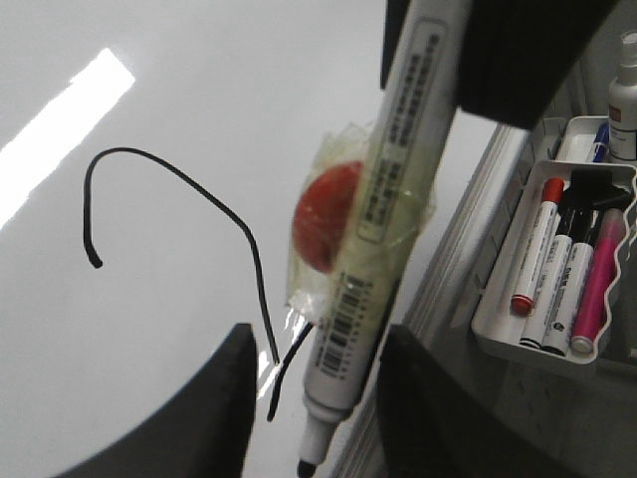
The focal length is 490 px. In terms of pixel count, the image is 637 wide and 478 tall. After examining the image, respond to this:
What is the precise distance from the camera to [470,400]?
0.083 meters

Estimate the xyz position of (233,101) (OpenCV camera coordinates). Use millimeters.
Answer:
(-44, -61, 252)

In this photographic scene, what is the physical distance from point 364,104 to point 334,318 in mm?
190

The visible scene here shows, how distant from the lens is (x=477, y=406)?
0.266 ft

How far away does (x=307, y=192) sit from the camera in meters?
0.112

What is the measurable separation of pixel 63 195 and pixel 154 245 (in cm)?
4.3

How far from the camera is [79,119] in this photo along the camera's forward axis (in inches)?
8.86

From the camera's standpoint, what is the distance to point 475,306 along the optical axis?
0.391 meters

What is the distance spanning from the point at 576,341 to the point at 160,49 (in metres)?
0.326

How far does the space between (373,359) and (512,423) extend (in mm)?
432

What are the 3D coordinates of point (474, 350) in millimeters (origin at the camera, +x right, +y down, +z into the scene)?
(122, 103, 387)

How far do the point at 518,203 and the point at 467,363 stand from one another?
6.20 inches

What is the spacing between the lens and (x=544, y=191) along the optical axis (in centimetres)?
45.3

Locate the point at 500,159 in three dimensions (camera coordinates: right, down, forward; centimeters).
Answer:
(10.6, -3.5, 28.8)

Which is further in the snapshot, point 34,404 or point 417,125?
point 34,404

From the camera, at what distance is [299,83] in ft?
0.881

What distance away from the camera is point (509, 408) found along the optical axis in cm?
46.6

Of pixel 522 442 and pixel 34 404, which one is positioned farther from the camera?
pixel 34 404

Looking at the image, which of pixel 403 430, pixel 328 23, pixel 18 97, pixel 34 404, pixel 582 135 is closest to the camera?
pixel 403 430

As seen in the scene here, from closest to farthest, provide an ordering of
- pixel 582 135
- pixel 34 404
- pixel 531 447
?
pixel 531 447 → pixel 34 404 → pixel 582 135

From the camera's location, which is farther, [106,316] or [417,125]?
[106,316]

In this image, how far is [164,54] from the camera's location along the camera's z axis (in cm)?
25.1

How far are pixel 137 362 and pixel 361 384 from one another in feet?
0.375
